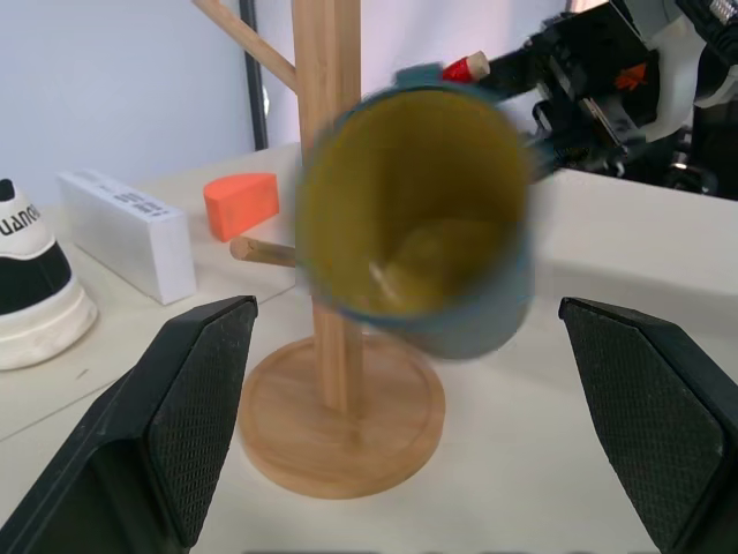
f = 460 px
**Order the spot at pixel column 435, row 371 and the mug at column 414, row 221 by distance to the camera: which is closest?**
mug at column 414, row 221

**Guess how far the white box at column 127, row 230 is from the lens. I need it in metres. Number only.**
0.369

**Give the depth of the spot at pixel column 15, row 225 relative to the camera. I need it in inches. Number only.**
11.3

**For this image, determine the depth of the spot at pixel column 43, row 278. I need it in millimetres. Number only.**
306

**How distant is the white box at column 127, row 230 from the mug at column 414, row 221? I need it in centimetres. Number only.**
28.8

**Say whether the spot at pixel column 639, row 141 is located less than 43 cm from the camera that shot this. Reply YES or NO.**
YES

